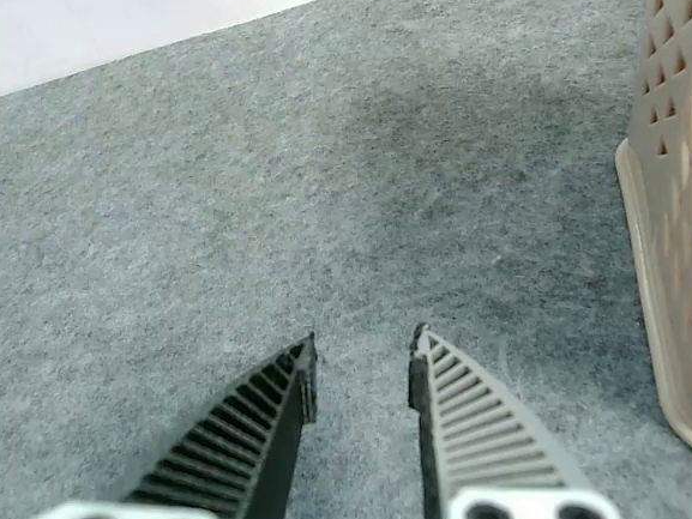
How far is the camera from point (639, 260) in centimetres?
20.0

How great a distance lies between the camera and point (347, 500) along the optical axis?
0.18 m

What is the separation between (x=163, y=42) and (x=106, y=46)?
4.7 centimetres

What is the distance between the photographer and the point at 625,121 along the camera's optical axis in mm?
249

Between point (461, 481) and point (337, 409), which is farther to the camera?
point (337, 409)

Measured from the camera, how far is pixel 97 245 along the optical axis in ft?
0.99

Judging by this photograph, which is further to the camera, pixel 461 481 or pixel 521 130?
pixel 521 130

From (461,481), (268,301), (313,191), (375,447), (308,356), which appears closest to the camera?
(461,481)

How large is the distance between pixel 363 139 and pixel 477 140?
0.200 feet

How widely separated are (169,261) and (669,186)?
0.22m

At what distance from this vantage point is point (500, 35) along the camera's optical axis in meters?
0.32

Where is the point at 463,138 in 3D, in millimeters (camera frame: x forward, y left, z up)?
(272, -59, 60)

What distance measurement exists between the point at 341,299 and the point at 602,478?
11.6 cm

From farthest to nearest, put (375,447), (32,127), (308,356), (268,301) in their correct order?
(32,127), (268,301), (375,447), (308,356)

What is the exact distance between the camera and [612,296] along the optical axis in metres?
0.20

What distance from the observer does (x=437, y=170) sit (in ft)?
0.86

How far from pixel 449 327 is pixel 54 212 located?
0.26 m

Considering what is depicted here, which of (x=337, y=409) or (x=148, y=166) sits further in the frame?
(x=148, y=166)

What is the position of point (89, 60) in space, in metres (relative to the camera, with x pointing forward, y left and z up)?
(0.442, 0.208, 0.161)

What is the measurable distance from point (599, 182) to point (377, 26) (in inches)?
7.72

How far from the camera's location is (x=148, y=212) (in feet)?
1.01

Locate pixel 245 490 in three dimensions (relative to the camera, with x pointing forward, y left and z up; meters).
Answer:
(0.086, 0.016, -0.037)

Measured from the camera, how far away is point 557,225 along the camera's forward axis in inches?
8.85
